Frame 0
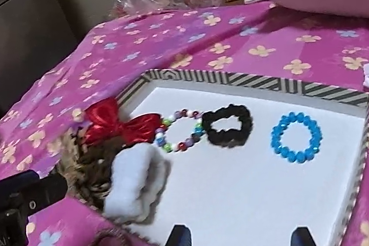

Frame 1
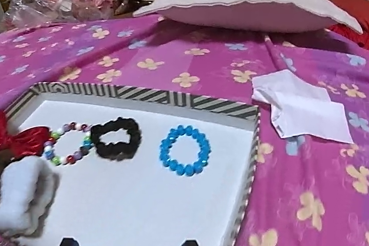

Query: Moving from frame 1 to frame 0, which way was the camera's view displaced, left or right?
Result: left
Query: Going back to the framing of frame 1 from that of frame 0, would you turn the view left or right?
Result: right
